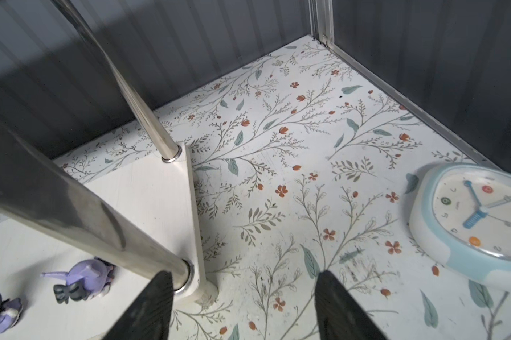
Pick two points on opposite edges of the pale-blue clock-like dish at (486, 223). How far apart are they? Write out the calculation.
True size: about 9.9 cm
Edge pixels: (472, 279), (505, 172)
Size in the image = sqrt((505 - 472)^2 + (279 - 172)^2) = 112 px
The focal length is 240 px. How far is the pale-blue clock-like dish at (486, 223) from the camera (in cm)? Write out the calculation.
Distance from the camera = focal length * true size / size in the image = 240 * 9.9 / 112 = 21.2 cm
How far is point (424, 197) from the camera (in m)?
0.234
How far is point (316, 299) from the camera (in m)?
0.095
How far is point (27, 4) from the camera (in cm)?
41.2
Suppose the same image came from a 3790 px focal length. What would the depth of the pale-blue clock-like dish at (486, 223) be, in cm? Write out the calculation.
Distance from the camera = focal length * true size / size in the image = 3790 * 9.9 / 112 = 335.0 cm
